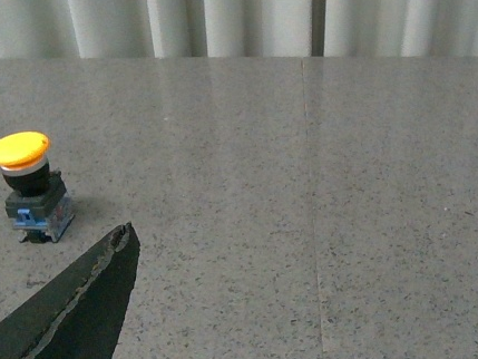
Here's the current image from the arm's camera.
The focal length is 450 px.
the yellow cap axial distance ahead of gripper: 17 centimetres.
the yellow cap side relative to gripper (left/right): Left.
